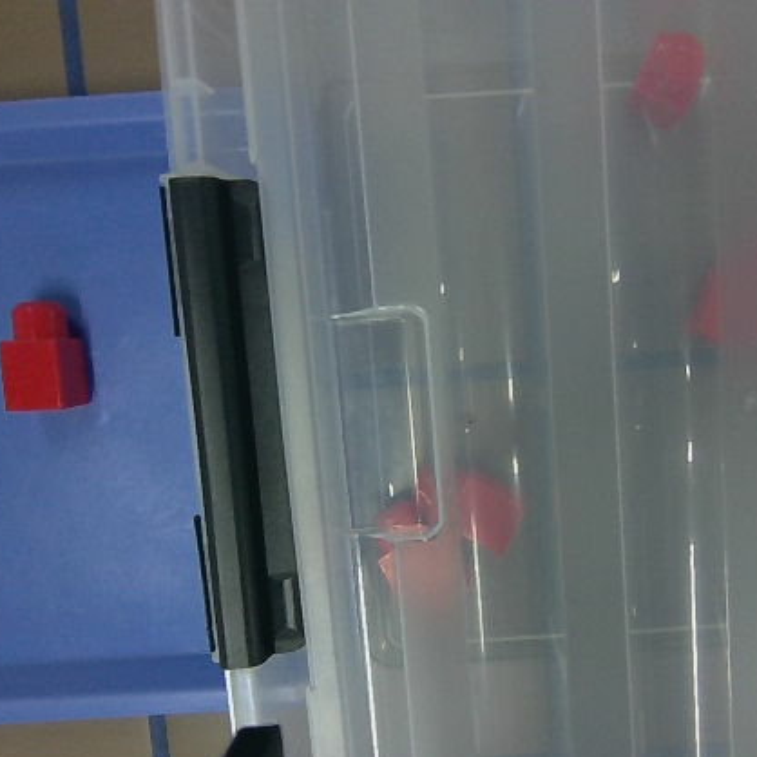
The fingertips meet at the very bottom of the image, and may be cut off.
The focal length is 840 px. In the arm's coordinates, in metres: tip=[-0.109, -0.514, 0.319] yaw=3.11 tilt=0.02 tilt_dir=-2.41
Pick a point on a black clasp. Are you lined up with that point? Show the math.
Black clasp: pixel (232, 417)
Where the gripper would land: (490, 488)
Error right in the picture ≈ -0.091 m
Error up in the picture ≈ 0.053 m
Picture right, in the arm's axes = (cos(yaw), sin(yaw)) = (cos(3.11), sin(3.11)) = (-1.000, 0.032)
Picture up, in the arm's axes = (-sin(yaw), cos(yaw)) = (-0.032, -1.000)
Move = error right × picture right + error up × picture up = -0.091 × (-1.000, 0.032) + 0.053 × (-0.032, -1.000) = (0.089, -0.056) m
Goal = tip + move = (-0.109, -0.514) + (0.089, -0.056) = (-0.020, -0.570) m
Length of the move = √(0.089² + (-0.056)²) = 0.105 m
Lined up (within 0.02 m)? 0.105 ≥ 0.02, so no
